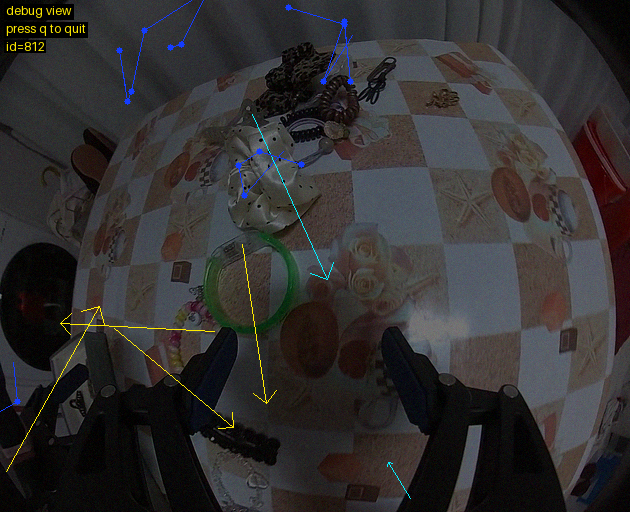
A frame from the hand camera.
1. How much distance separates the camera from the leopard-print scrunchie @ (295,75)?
17.3 centimeters.
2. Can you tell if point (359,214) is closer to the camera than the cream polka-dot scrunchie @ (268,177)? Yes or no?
No.
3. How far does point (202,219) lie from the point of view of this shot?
21.3 centimeters.
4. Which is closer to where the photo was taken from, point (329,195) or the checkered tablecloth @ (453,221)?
The checkered tablecloth @ (453,221).
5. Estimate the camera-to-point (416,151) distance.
17.3 centimeters.
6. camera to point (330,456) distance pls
13.8 centimeters.
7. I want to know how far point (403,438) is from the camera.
12.9 centimeters.
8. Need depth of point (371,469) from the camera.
12.8 centimeters.
